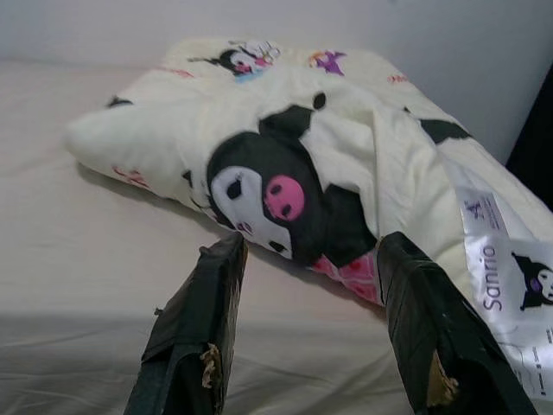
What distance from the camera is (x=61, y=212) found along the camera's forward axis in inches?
16.83

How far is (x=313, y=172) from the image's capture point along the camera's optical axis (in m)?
0.321

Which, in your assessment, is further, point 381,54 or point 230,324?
point 381,54

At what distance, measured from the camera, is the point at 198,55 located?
92.5cm

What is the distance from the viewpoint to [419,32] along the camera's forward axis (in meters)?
0.962

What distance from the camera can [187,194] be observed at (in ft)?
1.314

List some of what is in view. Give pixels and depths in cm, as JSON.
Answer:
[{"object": "white label", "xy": [492, 269], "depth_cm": 24.5}]

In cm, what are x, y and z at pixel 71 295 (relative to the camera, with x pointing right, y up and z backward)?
(-19.6, -8.7, -33.7)

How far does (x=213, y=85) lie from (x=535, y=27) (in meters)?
0.881

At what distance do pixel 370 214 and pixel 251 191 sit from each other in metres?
0.116

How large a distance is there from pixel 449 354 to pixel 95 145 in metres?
0.467

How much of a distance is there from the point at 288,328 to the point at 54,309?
0.220 m

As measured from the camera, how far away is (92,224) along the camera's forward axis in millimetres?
411

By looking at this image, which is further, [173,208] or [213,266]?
[173,208]

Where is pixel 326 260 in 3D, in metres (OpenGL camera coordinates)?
(0.047, -0.052, -0.326)

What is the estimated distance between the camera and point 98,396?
0.367 meters

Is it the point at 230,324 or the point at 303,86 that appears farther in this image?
the point at 303,86

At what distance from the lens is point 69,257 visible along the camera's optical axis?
37.0 cm
